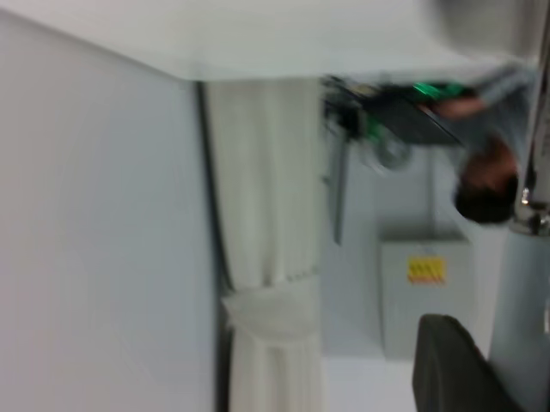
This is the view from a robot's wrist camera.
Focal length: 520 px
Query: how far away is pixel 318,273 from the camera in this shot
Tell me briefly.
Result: Looks like 102 centimetres.
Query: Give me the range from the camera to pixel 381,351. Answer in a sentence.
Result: Pixel 381,351 sits about 313 centimetres away.
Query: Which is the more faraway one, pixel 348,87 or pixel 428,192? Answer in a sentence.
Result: Pixel 428,192 is the more distant one.
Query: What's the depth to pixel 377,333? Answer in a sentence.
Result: Its depth is about 314 centimetres.
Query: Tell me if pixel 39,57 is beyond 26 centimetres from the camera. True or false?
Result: true
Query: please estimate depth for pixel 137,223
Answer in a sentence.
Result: That's 61 centimetres.
